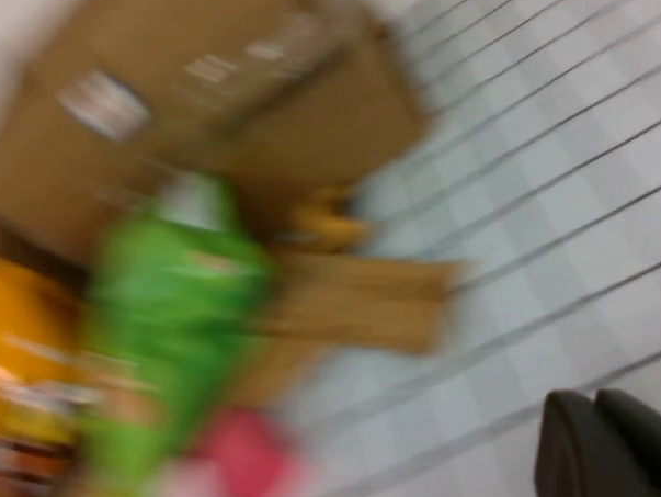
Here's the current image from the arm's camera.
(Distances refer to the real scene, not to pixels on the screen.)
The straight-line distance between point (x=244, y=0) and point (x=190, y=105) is 8 cm.
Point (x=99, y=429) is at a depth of 38 cm.
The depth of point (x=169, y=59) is 37 cm.
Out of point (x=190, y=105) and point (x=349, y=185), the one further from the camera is point (x=349, y=185).
